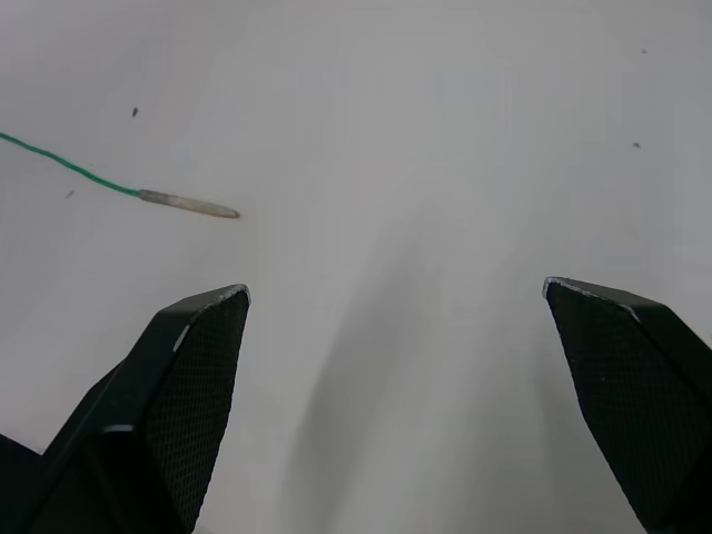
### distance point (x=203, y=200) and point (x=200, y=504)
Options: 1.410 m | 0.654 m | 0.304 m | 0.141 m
0.141 m

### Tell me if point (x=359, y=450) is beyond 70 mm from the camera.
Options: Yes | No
Yes

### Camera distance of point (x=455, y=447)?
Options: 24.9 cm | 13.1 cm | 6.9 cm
13.1 cm

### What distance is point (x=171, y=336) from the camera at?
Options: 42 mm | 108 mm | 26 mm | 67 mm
67 mm

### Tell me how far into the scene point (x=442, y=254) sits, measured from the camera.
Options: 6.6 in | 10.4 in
6.6 in

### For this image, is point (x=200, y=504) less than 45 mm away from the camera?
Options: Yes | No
No

